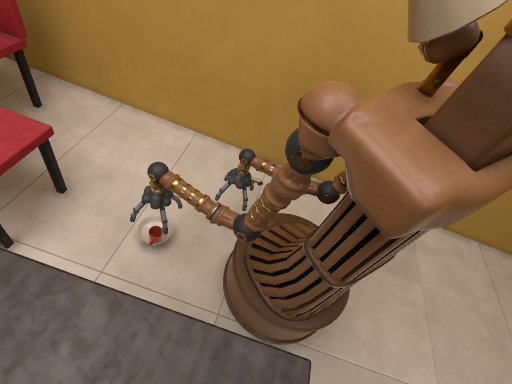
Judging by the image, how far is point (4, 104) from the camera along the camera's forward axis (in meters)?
1.816

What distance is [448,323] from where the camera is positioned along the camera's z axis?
1698 millimetres

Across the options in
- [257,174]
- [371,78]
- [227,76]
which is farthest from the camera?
[257,174]

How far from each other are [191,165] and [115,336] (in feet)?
4.740

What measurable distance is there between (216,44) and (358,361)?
1.893m

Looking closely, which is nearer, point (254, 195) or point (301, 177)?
point (301, 177)

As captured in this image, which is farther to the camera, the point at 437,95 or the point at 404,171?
the point at 437,95

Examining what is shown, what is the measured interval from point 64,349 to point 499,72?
36.08 inches

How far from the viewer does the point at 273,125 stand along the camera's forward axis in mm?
1940

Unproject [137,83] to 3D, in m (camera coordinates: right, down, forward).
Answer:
(-0.834, -0.763, 1.968)

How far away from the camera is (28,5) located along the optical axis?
175.6 centimetres

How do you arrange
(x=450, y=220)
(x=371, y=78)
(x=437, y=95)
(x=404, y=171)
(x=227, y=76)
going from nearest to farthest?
1. (x=404, y=171)
2. (x=450, y=220)
3. (x=437, y=95)
4. (x=371, y=78)
5. (x=227, y=76)

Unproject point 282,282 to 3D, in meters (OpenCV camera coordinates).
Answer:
(0.104, 0.353, 1.092)

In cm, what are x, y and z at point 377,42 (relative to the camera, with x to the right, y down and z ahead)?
(62.5, -76.9, 143.8)

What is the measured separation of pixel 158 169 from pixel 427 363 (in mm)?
1699

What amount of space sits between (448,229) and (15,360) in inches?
102.89

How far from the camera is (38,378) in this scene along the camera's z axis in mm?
503

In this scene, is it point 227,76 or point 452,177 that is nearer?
point 452,177

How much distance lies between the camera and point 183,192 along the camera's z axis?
1.069 meters

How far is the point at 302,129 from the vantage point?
0.612m

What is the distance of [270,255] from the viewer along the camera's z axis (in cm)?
121.0

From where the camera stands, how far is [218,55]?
168.7 centimetres

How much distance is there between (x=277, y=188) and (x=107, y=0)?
165.7cm
